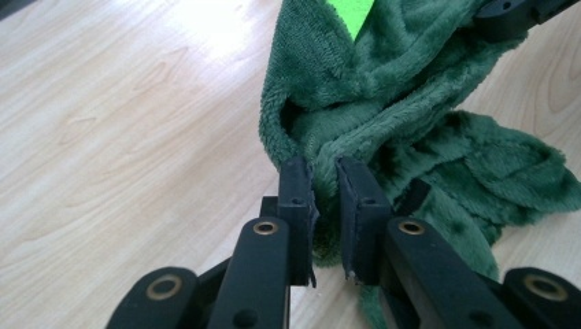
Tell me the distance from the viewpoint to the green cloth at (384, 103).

10.3 centimeters.

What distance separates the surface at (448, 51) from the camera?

13.0 centimeters.

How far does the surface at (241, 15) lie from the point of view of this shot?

28.5 centimeters.

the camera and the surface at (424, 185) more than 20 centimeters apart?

No.

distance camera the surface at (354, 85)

9.9 centimeters.

